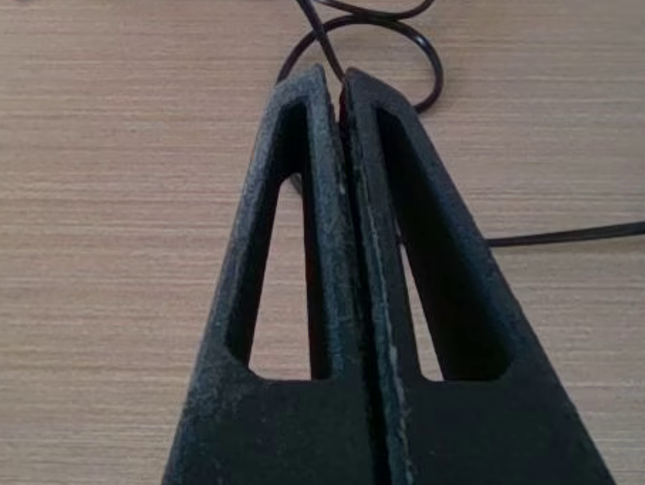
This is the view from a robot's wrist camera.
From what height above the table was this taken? About 285 millimetres.
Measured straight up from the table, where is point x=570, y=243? About 0 millimetres.
